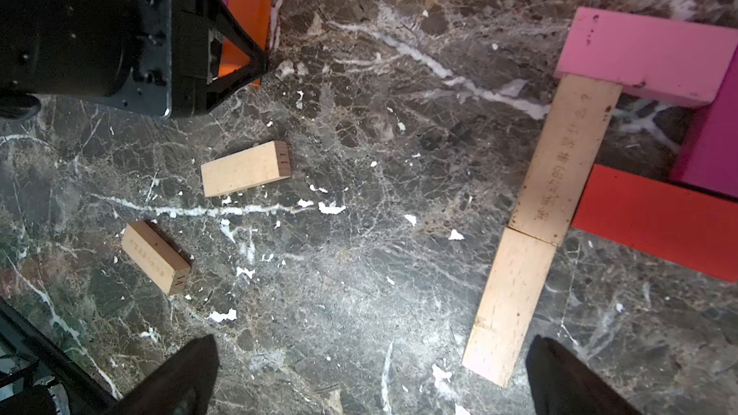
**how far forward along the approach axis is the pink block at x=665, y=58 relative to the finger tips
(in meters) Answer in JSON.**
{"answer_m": 0.082}

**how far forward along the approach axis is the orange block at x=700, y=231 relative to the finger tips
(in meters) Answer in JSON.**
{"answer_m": 0.047}

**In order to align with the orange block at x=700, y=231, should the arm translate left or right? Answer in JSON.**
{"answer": "right"}

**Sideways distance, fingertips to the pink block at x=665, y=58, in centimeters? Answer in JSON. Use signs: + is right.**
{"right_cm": 12.7}

